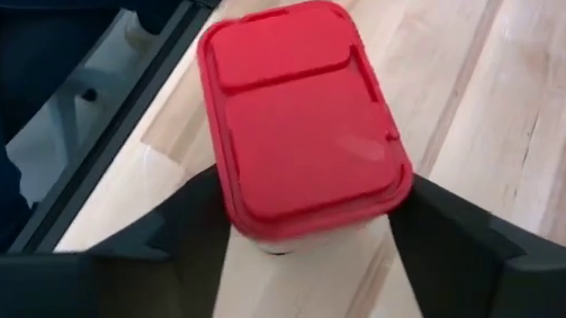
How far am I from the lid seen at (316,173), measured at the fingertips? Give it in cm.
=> Approx. 2.7 centimeters
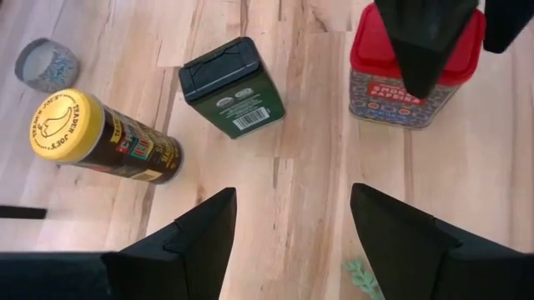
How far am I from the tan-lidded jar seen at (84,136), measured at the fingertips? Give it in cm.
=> Approx. 13.9 centimeters
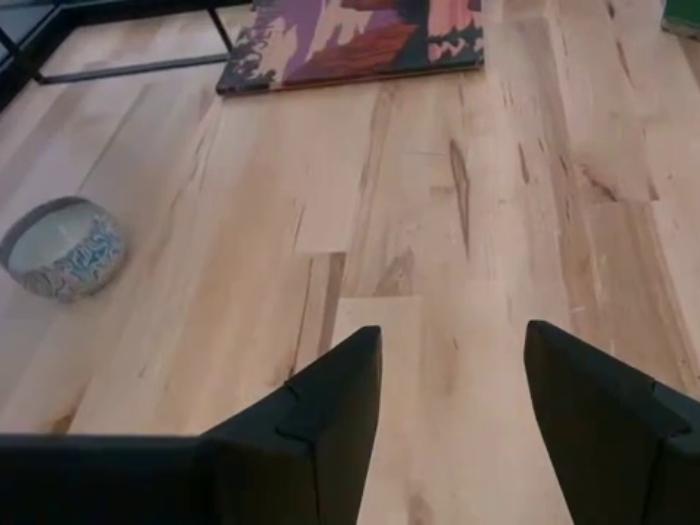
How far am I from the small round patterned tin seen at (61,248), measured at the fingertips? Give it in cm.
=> Approx. 26.2 centimeters
